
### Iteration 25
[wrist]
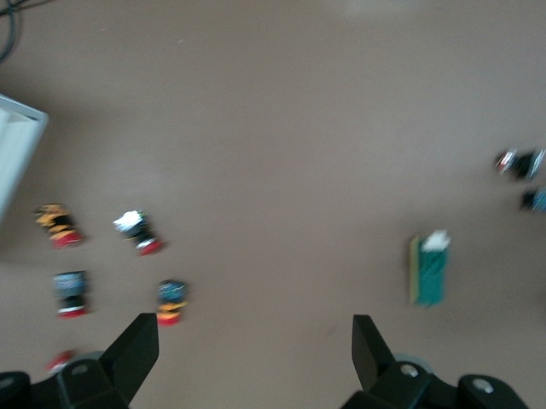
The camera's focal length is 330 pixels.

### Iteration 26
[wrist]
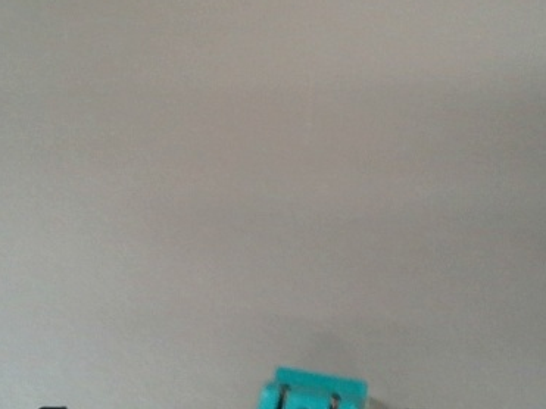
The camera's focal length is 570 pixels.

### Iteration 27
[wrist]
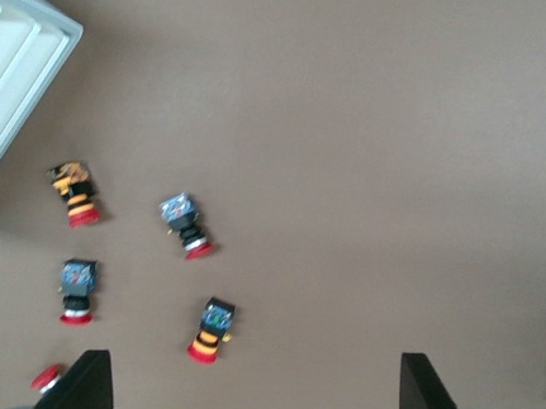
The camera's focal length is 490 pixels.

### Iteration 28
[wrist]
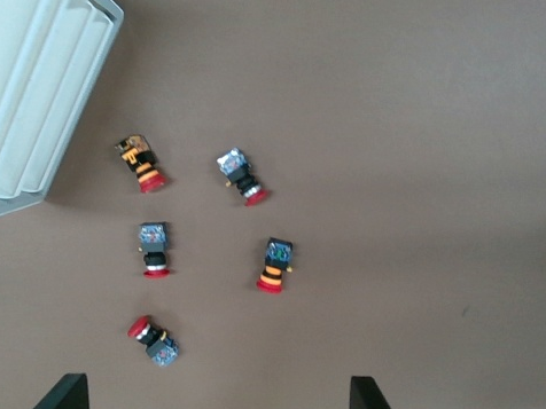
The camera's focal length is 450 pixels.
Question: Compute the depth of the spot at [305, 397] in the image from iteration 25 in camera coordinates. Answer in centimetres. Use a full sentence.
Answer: The spot at [305, 397] in the image from iteration 25 has a depth from the camera of 62.7 centimetres.

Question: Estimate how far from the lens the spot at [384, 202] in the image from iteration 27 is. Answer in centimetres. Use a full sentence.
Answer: The spot at [384, 202] in the image from iteration 27 appears at a camera distance of 60.4 centimetres.

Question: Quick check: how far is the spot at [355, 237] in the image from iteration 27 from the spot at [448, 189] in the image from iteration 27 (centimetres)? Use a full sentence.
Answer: The distance of the spot at [355, 237] in the image from iteration 27 from the spot at [448, 189] in the image from iteration 27 is about 12.8 centimetres.

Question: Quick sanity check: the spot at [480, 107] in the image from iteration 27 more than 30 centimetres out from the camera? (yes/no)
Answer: Yes.

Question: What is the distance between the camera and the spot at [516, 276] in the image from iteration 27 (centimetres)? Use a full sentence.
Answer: The depth of the spot at [516, 276] in the image from iteration 27 is 61.1 centimetres.

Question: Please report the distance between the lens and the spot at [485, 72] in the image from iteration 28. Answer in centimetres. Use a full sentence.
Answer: The distance between the lens and the spot at [485, 72] in the image from iteration 28 is 63.0 centimetres.

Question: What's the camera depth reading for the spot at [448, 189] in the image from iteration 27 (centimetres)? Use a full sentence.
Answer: The spot at [448, 189] in the image from iteration 27 has a depth from the camera of 59.9 centimetres.

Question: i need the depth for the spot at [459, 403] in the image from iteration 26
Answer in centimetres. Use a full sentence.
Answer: The distance between the camera and the spot at [459, 403] in the image from iteration 26 comes out to 26.7 centimetres.

